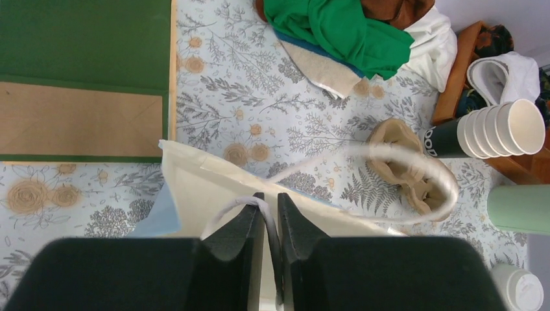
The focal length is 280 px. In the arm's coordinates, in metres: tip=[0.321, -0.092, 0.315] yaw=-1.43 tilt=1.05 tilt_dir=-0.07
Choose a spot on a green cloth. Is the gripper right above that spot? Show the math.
Green cloth: pixel (329, 23)
Going straight down, the gripper lands at: (207, 195)
Gap right in the image: about 0.169 m
Gap up in the image: about 0.270 m
Image right, in the arm's axes = (cos(yaw), sin(yaw)) = (cos(-1.43), sin(-1.43)) = (0.140, -0.990)
Image up, in the arm's axes = (-sin(yaw), cos(yaw)) = (0.990, 0.140)
Move = gap right * image right + gap up * image up = 0.169 * (0.140, -0.990) + 0.270 * (0.990, 0.140) = (0.291, -0.130) m
New position = tip + move = (0.321, -0.092) + (0.291, -0.130) = (0.612, -0.222) m
Distance to move = sqrt(0.291^2 + (-0.130)^2) = 0.319 m
Lined up (within 0.02 m)? 0.319 >= 0.02, so no
